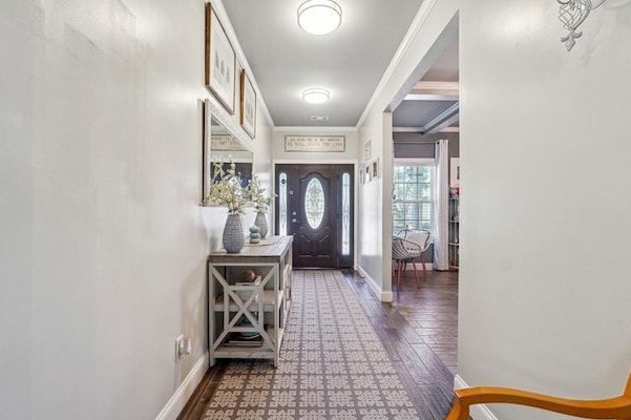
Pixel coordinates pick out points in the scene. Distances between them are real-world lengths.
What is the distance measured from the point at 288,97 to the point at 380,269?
2.54 metres

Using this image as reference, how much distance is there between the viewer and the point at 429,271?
590 centimetres

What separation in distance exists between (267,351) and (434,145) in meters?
5.26

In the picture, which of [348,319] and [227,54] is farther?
[348,319]

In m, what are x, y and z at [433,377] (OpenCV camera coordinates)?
(0.76, 1.08, 2.07)

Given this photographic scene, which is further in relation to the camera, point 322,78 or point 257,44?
point 322,78

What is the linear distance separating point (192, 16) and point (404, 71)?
1845mm

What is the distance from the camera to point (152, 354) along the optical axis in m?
1.37

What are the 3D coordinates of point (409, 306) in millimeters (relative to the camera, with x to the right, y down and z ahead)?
(1086, 1106, 3698)

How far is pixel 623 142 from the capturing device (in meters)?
0.86

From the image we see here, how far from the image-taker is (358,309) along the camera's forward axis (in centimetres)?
352

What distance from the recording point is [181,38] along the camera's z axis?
1.71 meters

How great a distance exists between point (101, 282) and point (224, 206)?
4.45 ft

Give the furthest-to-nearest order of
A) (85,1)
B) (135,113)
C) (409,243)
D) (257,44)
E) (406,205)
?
(406,205), (409,243), (257,44), (135,113), (85,1)

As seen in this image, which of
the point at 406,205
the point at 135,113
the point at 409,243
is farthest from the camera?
the point at 406,205

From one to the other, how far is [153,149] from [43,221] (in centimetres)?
66

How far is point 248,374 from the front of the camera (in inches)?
82.6

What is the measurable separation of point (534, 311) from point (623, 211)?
19.7 inches

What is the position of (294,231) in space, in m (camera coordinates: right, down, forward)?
(-0.39, 0.40, 5.99)

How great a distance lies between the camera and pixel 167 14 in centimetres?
154

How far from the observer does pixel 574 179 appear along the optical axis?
3.31 ft

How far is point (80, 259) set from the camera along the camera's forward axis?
36.8 inches

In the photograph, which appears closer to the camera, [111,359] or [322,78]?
[111,359]
